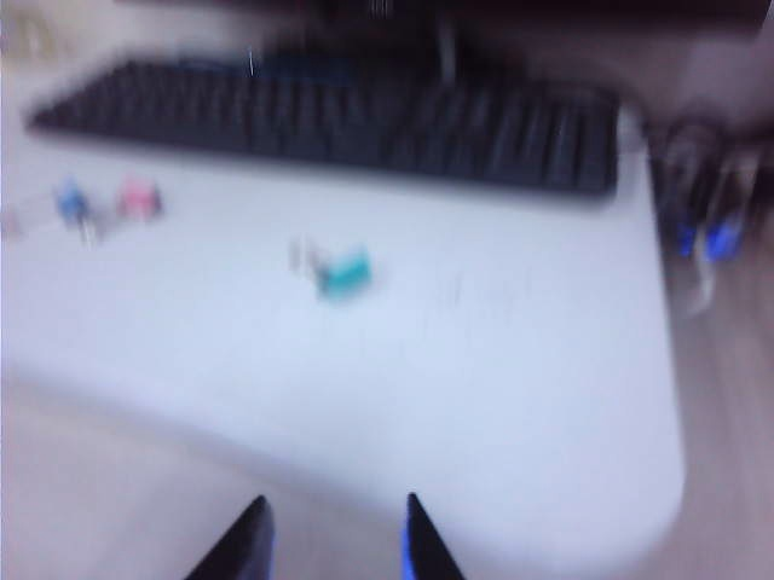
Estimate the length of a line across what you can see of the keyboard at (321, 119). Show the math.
Actual size ≈ 41.9 cm
Edge pixels: (63, 99), (616, 144)
Apparent size = √((616 − 63)² + (144 − 99)²) = 555 px
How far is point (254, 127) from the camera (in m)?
0.40
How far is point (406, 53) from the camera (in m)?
0.53
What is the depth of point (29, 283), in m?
0.27
